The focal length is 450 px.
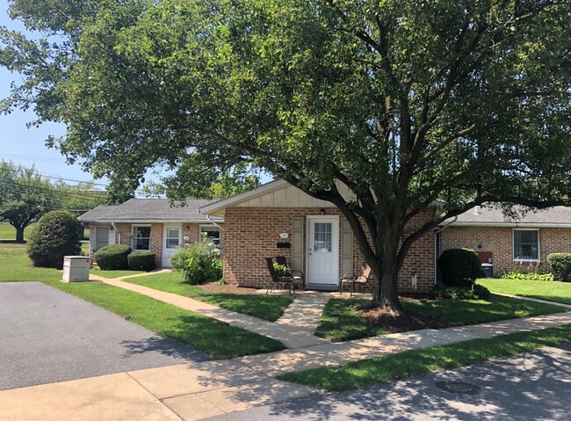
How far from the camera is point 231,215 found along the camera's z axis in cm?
1505

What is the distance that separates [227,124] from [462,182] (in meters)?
5.68

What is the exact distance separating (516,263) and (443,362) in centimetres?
1629

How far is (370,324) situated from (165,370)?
4.60 m

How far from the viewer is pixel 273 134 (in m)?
7.32

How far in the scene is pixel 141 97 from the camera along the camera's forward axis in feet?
23.9

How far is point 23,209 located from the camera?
5297 cm

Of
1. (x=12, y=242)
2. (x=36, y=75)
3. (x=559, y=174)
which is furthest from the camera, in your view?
(x=12, y=242)

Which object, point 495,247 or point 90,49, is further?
point 495,247

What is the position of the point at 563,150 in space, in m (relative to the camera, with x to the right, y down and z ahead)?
(4.60, -0.99, 7.44)

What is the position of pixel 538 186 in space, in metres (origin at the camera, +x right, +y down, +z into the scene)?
(5.64, -0.53, 10.01)

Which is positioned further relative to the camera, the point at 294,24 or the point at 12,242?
the point at 12,242

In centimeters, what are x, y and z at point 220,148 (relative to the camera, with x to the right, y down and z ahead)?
(-137, -130, 952)

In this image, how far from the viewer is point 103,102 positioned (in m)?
7.30

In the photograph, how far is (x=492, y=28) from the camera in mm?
7293

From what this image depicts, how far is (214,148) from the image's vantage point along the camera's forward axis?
30.7ft

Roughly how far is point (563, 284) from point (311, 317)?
45.1ft

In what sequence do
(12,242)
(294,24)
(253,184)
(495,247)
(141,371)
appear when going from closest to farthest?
(141,371)
(294,24)
(253,184)
(495,247)
(12,242)

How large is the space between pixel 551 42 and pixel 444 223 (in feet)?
39.9

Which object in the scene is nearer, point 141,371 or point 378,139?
point 141,371

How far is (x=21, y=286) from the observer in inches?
577

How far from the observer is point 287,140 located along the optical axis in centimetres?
669

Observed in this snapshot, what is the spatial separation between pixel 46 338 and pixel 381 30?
782 centimetres
